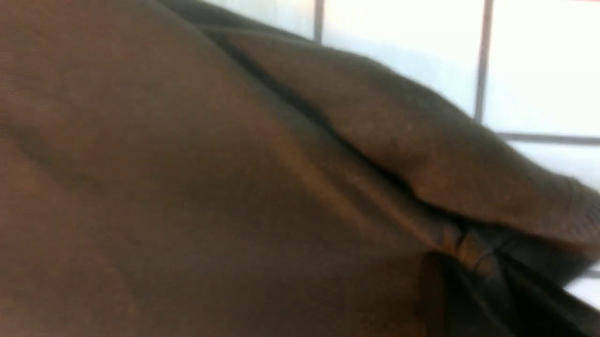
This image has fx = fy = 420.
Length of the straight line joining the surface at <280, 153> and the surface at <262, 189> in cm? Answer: 1.1 cm.
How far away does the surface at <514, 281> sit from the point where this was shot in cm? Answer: 9.3 cm.
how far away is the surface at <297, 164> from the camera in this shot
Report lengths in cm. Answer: 11.4 cm.
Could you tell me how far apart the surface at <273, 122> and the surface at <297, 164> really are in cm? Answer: 1.3 cm.
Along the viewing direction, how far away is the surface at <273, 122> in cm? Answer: 11.3 cm.
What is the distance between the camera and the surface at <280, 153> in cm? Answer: 11.4 cm.
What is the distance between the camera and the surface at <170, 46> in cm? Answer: 11.2 cm.
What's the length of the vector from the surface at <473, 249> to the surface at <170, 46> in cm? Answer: 9.4 cm.
